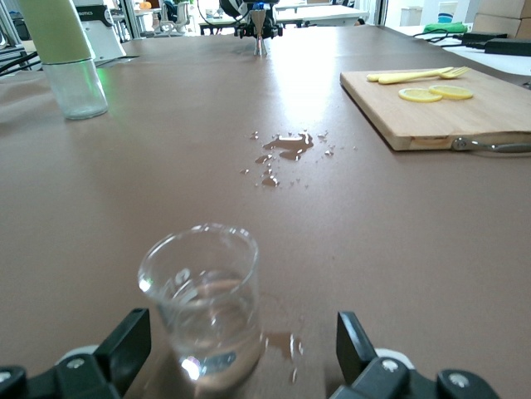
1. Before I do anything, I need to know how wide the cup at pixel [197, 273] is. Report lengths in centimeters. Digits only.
5.8
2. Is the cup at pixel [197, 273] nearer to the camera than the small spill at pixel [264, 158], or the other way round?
cup
